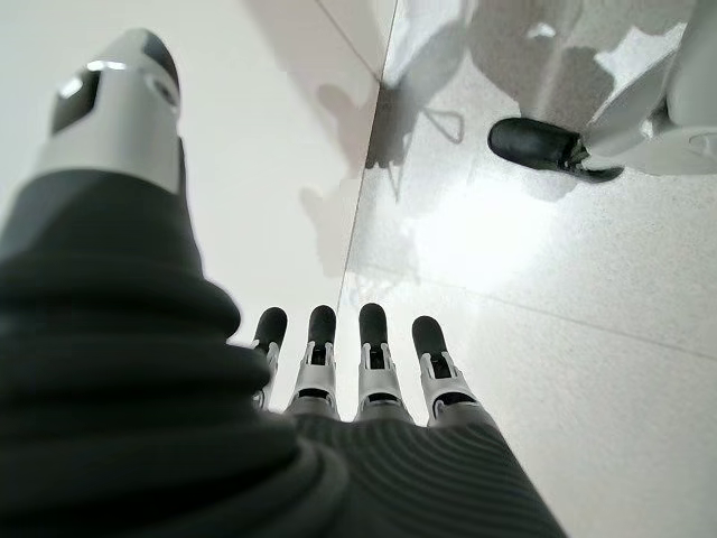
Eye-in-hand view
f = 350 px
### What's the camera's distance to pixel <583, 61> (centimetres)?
50.6 cm, roughly.

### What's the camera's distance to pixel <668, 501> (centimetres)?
56.9 cm, roughly.

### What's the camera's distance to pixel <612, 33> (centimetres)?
49.3 cm, roughly.

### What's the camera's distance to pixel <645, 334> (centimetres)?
53.7 cm, roughly.

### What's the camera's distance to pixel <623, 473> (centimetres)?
57.8 cm, roughly.

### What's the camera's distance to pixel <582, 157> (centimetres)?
46.7 cm, roughly.

